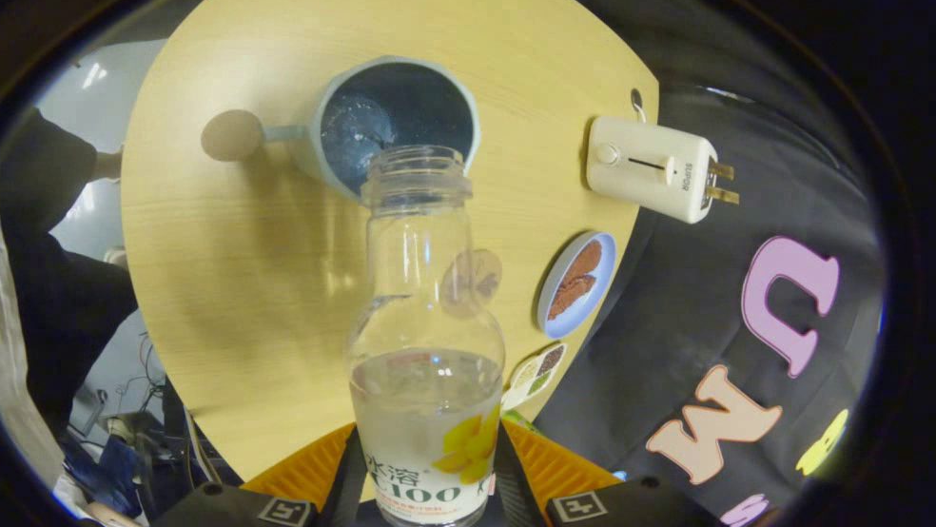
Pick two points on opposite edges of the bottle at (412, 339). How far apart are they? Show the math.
Real span ≈ 5.3 cm
Edges: (351, 334), (503, 347)
Apparent span = √((503 - 351)² + (347 - 334)²) = 153 px
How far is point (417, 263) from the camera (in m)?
0.10
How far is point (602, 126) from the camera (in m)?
0.30
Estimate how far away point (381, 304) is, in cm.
10.1
